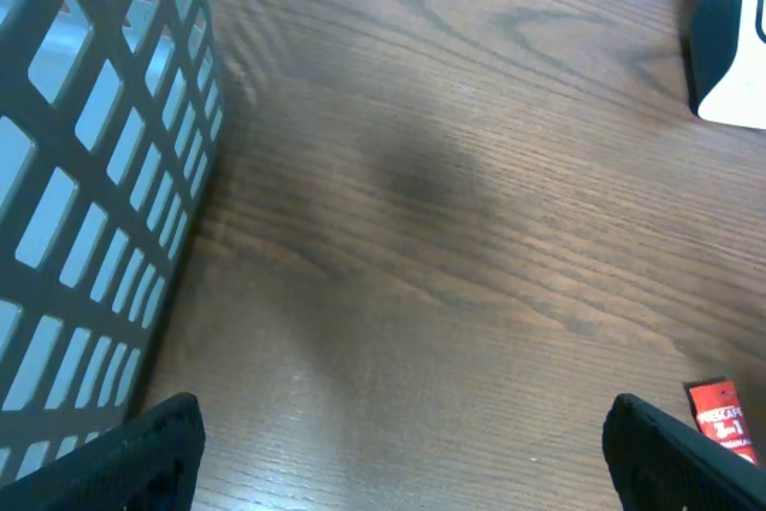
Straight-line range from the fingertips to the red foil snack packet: 30 cm.
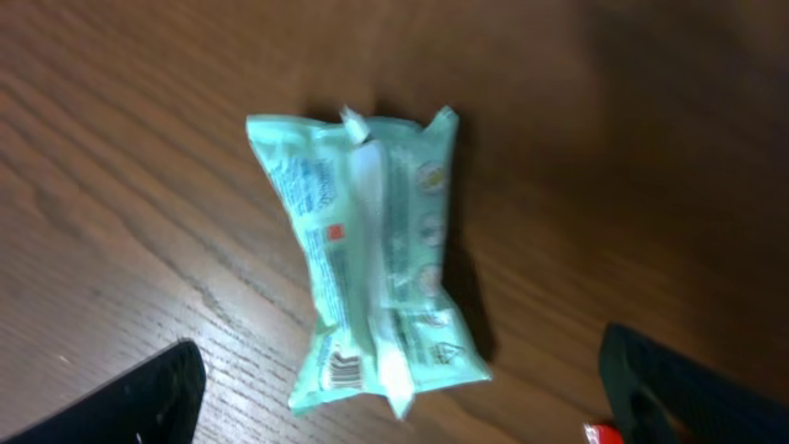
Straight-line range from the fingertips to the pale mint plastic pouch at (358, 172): 8 cm.
